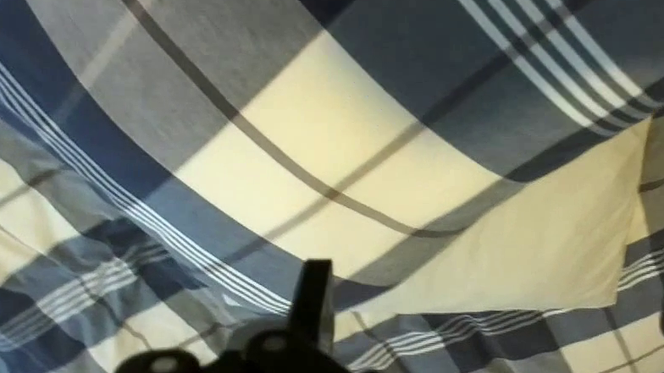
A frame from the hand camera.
As for the checked black pillow seen at [340, 63] and the point at [614, 315], the farther away is the point at [614, 315].
Given the point at [40, 313] and the white pillow seen at [551, 248], the farther one from the lens is the point at [40, 313].
In this image, the depth of the point at [30, 87] is roughly 0.437 metres.
Measured from the camera, the point at [443, 11] is 0.313 metres away.
As far as I can tell, the point at [641, 321] is 0.809 metres from the camera.
